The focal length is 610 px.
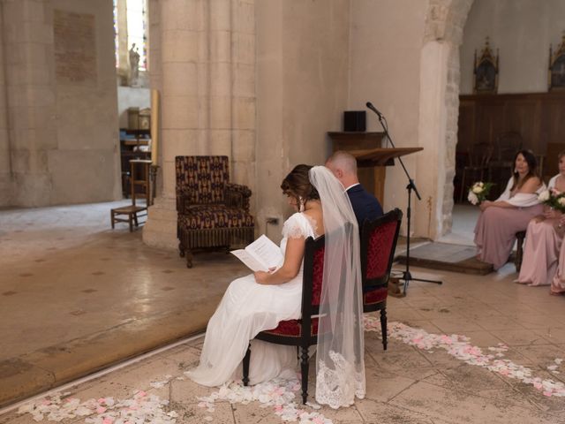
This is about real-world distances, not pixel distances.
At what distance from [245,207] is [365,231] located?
3.19 meters

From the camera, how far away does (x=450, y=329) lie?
14.4 feet

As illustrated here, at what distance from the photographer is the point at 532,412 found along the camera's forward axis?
308cm

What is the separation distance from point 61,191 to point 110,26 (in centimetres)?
323

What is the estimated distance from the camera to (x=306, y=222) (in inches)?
125

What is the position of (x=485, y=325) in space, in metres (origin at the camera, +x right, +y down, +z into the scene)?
(1.48, 0.83, 4.48)

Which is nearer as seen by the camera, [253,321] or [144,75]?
[253,321]

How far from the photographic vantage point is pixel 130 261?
637 centimetres

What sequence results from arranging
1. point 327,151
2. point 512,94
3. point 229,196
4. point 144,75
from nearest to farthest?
point 229,196 → point 327,151 → point 512,94 → point 144,75

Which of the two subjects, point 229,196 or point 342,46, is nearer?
point 229,196

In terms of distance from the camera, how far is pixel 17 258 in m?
6.49

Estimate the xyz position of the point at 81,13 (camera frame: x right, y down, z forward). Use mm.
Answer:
(-3631, -3583, 11102)

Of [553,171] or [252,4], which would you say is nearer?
[252,4]

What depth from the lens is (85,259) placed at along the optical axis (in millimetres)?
6477

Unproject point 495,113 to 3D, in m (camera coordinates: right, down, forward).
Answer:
(4.10, -1.89, 11.80)

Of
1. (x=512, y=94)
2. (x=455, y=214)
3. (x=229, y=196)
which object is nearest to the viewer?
(x=229, y=196)

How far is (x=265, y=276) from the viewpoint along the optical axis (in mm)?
3314

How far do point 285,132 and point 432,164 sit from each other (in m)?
1.88

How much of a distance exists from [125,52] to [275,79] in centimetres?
845

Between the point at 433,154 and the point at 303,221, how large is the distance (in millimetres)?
4744

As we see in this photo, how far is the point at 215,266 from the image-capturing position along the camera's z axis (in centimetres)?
626

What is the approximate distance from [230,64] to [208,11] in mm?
613

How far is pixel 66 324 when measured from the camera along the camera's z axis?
4340 mm
